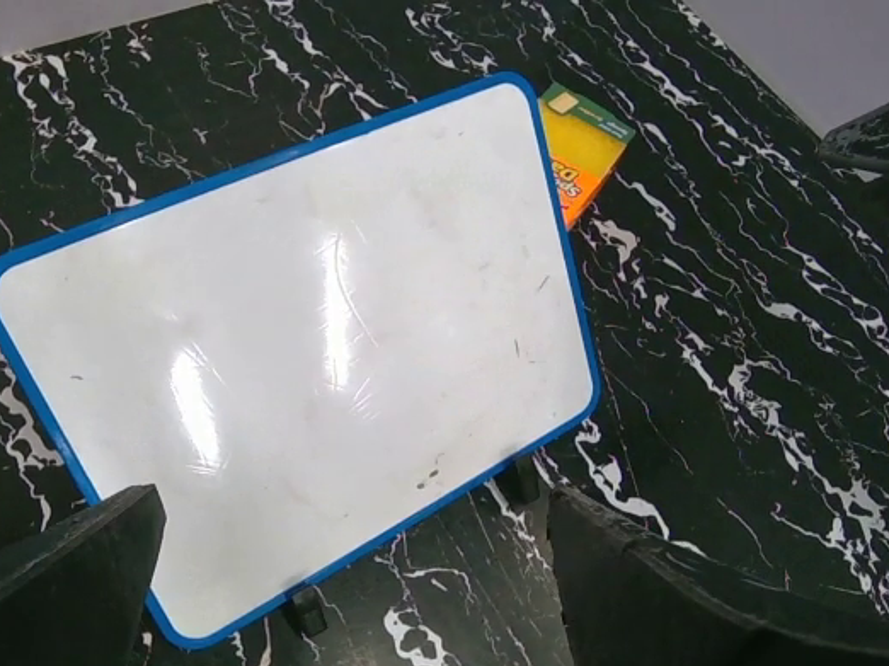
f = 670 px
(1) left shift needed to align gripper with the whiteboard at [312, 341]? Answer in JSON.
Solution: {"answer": true}
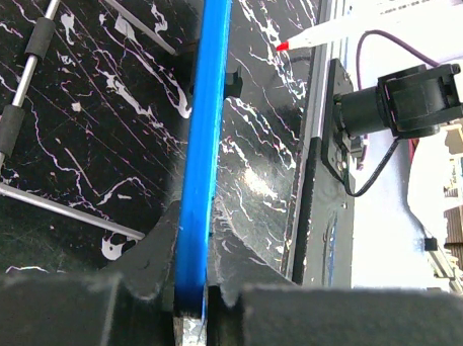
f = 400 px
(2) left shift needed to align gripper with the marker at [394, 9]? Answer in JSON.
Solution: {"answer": false}
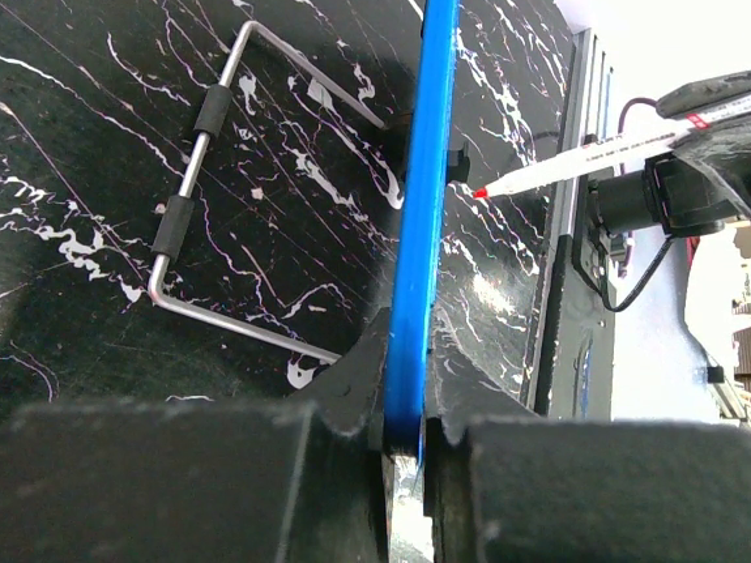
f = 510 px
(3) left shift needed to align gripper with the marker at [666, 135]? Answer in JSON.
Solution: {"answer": false}
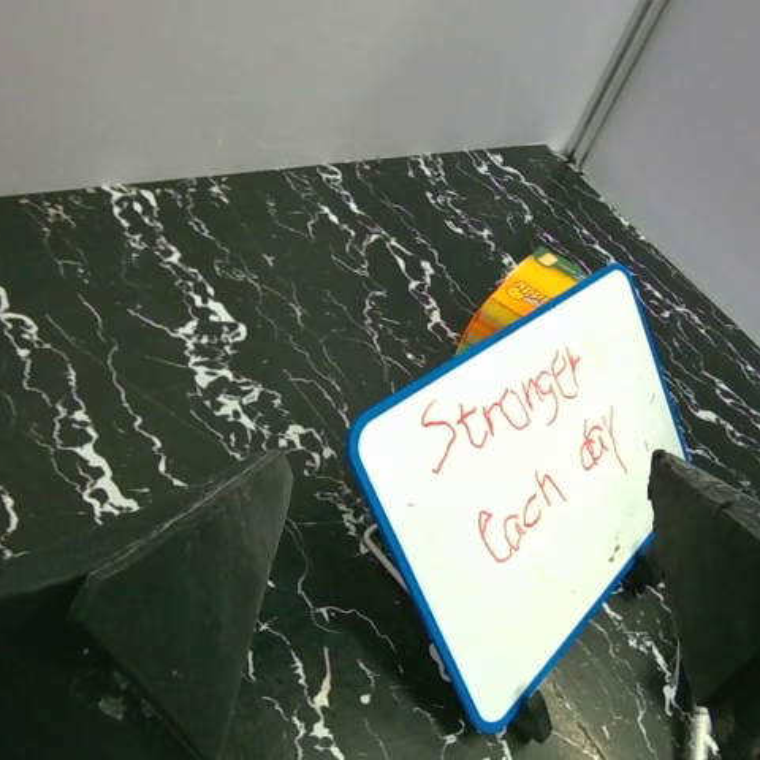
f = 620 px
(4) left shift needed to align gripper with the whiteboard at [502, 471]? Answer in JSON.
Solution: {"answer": false}
